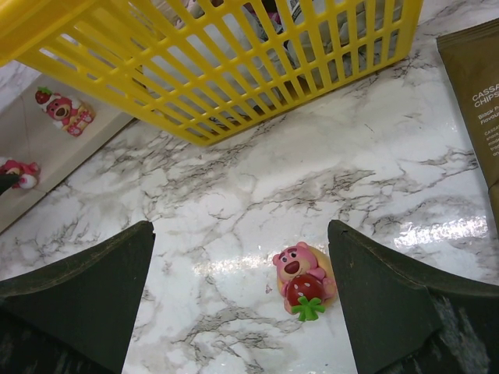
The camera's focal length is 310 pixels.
1. Would panning the wrist camera slightly left bring the small red-pink toy located at (x=72, y=114) nearer the image centre?
Yes
2. If a pan meant to centre the small red-pink toy located at (x=72, y=114) went the wrong way, which edge of the view would the small red-pink toy located at (x=72, y=114) drift toward, right or left?
Left
